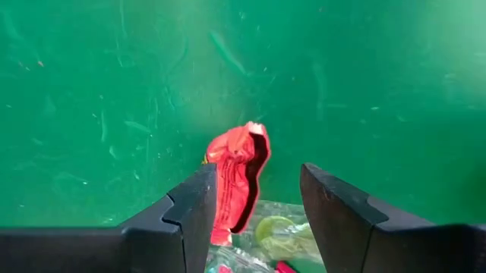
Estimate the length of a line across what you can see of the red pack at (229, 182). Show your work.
Physical span ≈ 6.9 cm
Endpoints: (212, 243), (246, 124)
Apparent span = √((246 - 212)² + (243 - 124)²) = 124 px
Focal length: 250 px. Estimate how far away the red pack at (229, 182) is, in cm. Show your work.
Depth = focal length · physical span / apparent span = 250 · 6.9 / 124 = 13.9 cm
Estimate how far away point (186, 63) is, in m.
0.154
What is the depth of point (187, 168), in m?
0.156
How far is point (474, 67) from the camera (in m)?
0.138
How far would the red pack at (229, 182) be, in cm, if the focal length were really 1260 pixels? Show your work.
Depth = focal length · physical span / apparent span = 1260 · 6.9 / 124 = 70.1 cm
